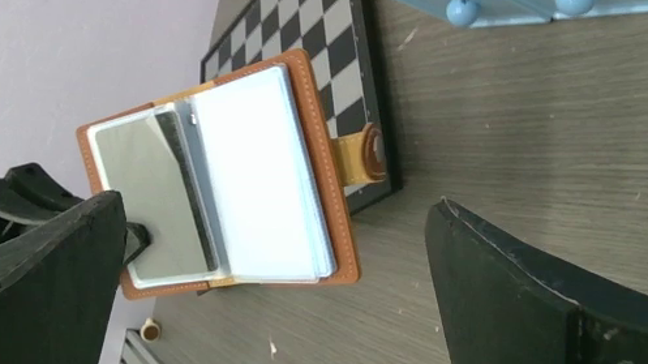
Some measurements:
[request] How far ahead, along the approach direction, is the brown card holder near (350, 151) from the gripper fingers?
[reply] Approximately 7.4 cm
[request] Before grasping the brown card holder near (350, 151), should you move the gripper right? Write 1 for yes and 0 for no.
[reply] 1
